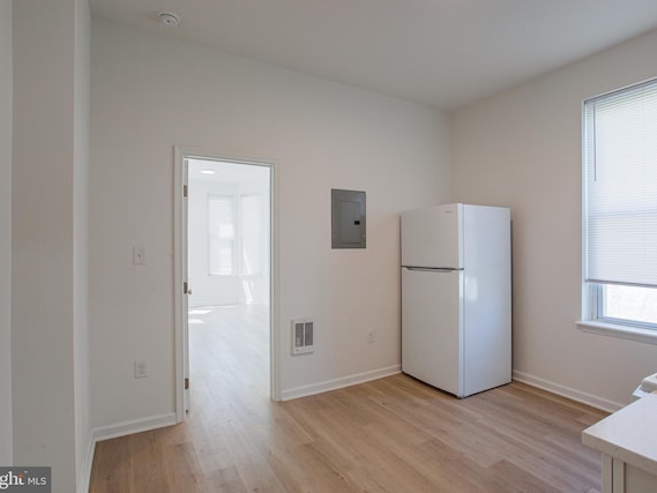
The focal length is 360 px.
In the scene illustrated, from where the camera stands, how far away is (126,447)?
7.64 ft

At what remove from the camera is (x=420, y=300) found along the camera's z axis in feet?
11.0

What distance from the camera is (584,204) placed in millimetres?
2864

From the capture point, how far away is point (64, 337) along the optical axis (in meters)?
1.63

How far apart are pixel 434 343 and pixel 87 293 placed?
2650 mm

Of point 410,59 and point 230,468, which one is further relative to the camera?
point 410,59

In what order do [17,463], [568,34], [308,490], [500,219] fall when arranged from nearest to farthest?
[17,463]
[308,490]
[568,34]
[500,219]

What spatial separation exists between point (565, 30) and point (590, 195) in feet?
4.10

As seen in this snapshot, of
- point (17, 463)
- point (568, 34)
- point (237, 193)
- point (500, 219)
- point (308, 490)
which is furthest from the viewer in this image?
point (237, 193)

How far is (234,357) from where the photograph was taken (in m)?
4.21

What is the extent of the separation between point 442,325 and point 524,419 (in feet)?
2.92

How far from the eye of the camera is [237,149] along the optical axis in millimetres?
2866

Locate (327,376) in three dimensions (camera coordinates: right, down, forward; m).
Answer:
(-0.01, 1.16, 3.23)

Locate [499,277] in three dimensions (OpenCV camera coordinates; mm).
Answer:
(1540, 280, 3220)

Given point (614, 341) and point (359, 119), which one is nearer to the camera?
point (614, 341)

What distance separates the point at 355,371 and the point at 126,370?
186 cm

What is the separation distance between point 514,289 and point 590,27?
2130mm

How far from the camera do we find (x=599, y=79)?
2.74 meters

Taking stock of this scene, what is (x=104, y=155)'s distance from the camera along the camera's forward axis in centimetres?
244

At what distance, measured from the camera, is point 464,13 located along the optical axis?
7.48 feet

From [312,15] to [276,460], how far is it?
9.08ft

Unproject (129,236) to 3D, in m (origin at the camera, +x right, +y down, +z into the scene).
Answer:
(-1.34, -0.07, 2.51)

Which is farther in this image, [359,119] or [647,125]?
[359,119]
